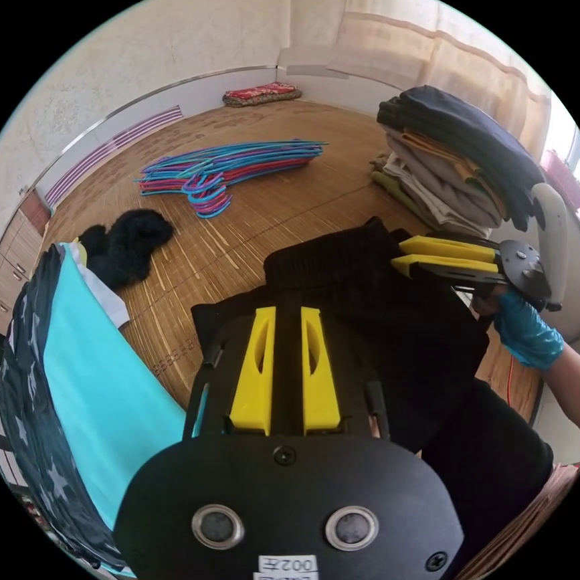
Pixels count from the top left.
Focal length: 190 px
**Question:** Work out how far point (170,355) is from point (425,179). In inches, please.
**Answer:** 21.8 inches

**Question:** Please report the distance between the lens and point (170,355). In inches, please.
**Answer:** 8.2 inches

**Question:** What's the straight distance from point (237,270) over to point (172,163) in inches?
**Answer:** 13.8 inches

**Question:** Give the depth of point (201,163) relative to the camera. In inches, please.
**Answer:** 11.3 inches

